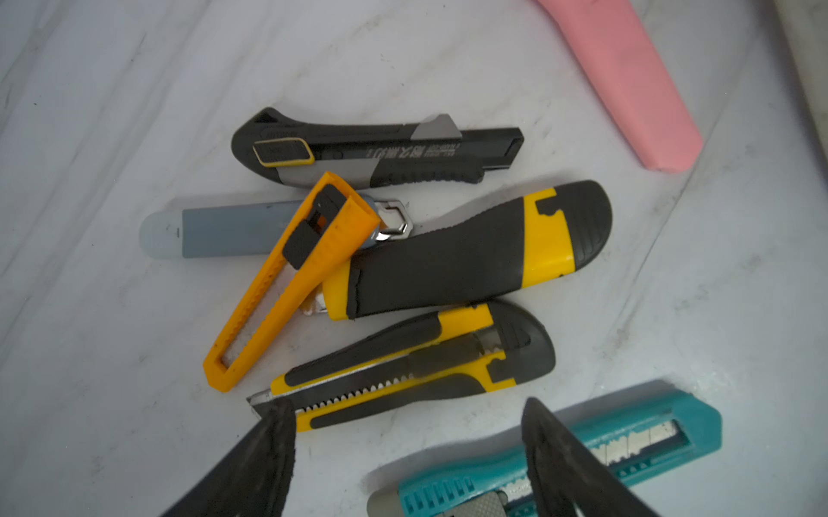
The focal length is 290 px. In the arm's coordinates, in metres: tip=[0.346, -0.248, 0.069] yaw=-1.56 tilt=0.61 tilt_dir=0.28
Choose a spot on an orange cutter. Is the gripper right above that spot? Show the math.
Orange cutter: at (334, 221)
Spot straight below the gripper: (427, 376)
Gap right in the picture: about -0.041 m
Gap up in the picture: about 0.068 m
Picture right, in the arm's axes = (cos(yaw), sin(yaw)) = (cos(-1.56), sin(-1.56)) = (0.011, -1.000)
Picture up, in the arm's axes = (-sin(yaw), cos(yaw)) = (1.000, 0.011)
Move = gap right * picture right + gap up * picture up = -0.041 * (0.011, -1.000) + 0.068 * (1.000, 0.011) = (0.068, 0.042) m
New position = tip + move = (0.346, -0.248) + (0.068, 0.042) = (0.414, -0.206) m
Length of the move = sqrt(0.068^2 + 0.042^2) = 0.080 m
Lined up (within 0.02 m)? 0.080 >= 0.02, so no
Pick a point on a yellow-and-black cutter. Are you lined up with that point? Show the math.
Yellow-and-black cutter: at (467, 350)
Spot straight below the gripper: (427, 376)
Gap right in the picture: about 0.019 m
Gap up in the picture: about 0.012 m
Picture right, in the arm's axes = (cos(yaw), sin(yaw)) = (cos(-1.56), sin(-1.56)) = (0.011, -1.000)
Picture up, in the arm's axes = (-sin(yaw), cos(yaw)) = (1.000, 0.011)
Move = gap right * picture right + gap up * picture up = 0.019 * (0.011, -1.000) + 0.012 * (1.000, 0.011) = (0.012, -0.019) m
New position = tip + move = (0.346, -0.248) + (0.012, -0.019) = (0.358, -0.267) m
Length of the move = sqrt(0.012^2 + (-0.019)^2) = 0.022 m
Lined up (within 0.02 m)? 0.022 >= 0.02, so no
